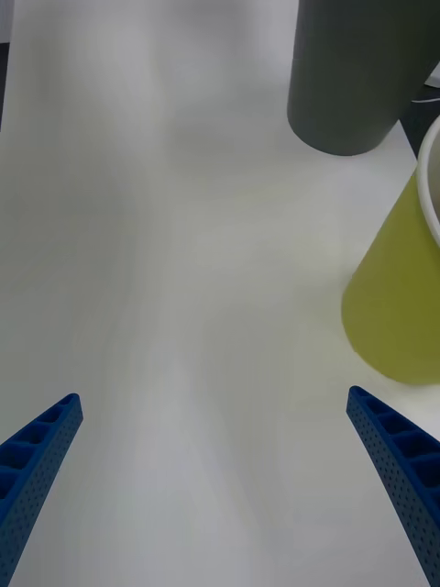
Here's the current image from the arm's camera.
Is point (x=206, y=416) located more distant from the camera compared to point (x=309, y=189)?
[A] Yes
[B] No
[B]
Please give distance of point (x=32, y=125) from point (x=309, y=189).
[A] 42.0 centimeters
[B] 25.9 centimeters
[A]
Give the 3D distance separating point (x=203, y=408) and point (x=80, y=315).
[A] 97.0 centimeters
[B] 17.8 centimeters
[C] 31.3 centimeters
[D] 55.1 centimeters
[B]
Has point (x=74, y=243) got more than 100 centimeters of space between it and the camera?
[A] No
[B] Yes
[A]
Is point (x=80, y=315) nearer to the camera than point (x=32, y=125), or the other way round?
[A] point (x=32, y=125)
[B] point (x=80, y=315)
[B]
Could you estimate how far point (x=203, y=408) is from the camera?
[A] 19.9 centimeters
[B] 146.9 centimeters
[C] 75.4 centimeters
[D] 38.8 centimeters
[D]
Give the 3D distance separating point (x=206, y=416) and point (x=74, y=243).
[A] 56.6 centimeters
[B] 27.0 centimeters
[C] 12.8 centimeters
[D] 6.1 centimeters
[B]
